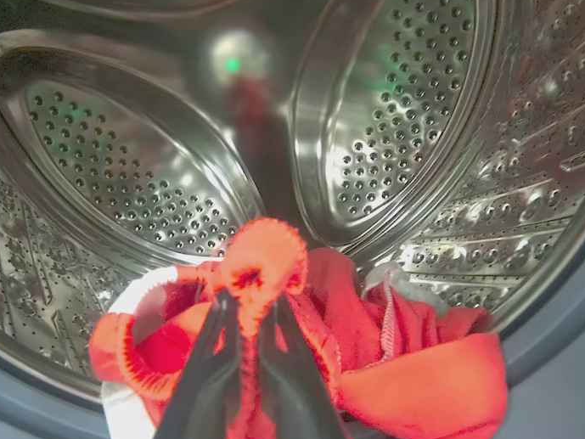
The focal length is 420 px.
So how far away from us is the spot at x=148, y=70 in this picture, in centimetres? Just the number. 39.4
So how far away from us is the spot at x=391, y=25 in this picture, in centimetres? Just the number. 38.9
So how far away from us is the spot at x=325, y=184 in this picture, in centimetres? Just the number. 45.4
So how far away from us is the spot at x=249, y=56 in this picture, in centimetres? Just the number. 39.5
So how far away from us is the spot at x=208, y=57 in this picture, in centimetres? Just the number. 39.3
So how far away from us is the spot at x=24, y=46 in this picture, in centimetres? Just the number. 37.4
